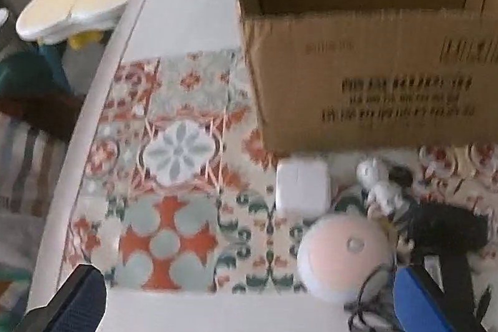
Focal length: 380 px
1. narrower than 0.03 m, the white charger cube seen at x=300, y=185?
no
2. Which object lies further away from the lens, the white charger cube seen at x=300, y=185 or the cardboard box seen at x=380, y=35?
white charger cube
